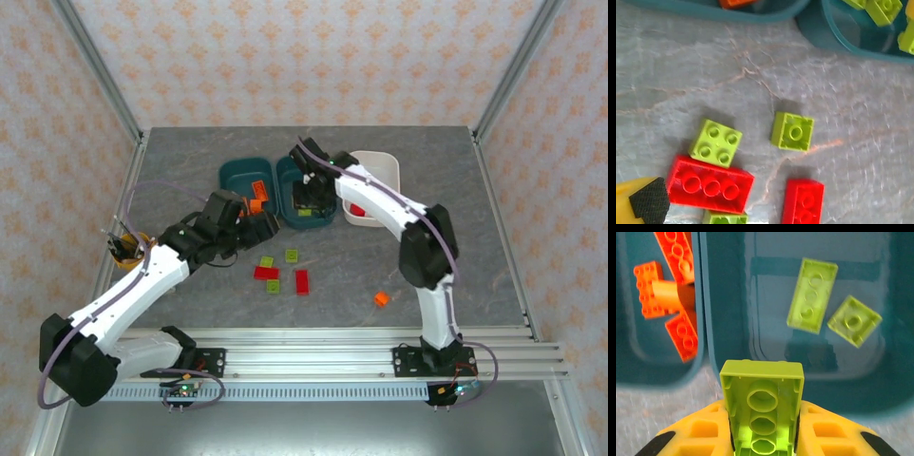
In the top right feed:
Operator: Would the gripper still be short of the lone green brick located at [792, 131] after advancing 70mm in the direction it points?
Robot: yes
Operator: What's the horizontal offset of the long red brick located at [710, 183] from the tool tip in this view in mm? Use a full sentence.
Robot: Centering the tool tip on the long red brick located at [710, 183] calls for a sideways translation of 72mm to the left.
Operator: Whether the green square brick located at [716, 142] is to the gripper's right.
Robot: no
